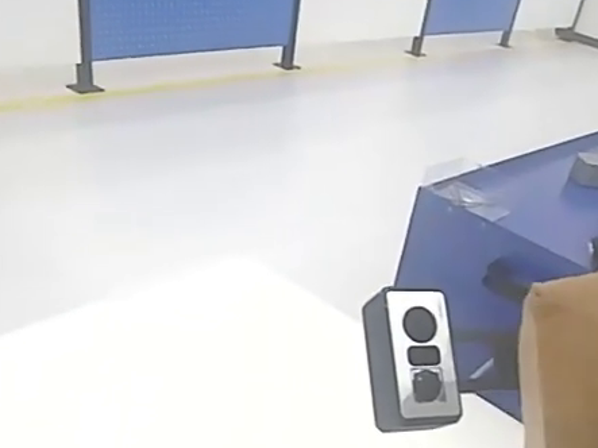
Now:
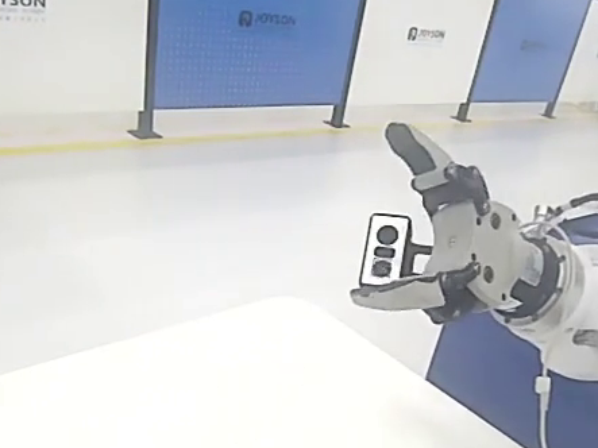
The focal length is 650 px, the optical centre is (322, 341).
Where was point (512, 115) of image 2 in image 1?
[467, 46]
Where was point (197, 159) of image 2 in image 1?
[141, 113]
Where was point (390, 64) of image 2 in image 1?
out of view
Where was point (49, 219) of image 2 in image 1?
out of view
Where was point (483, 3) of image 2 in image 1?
out of view
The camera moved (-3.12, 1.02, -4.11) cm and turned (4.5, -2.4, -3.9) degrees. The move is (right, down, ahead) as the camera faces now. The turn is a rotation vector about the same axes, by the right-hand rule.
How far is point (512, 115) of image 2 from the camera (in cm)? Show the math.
In image 1: (467, 46)
Lens distortion: small
Corrected for the turn = (467, 46) rotated by (-4.5, 2.4, 3.9) degrees = (509, 114)
Shift in x = 509 − 512 = -3 px, too small to triangulate
Estimated depth ≈ 544.8 cm
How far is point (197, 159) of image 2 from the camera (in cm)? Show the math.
In image 1: (141, 113)
Lens distortion: small
Corrected for the turn = (141, 113) rotated by (-4.5, 2.4, 3.9) degrees = (188, 160)
Shift in x = 188 − 197 = -9 px, too small to triangulate
Estimated depth ≈ 347.6 cm
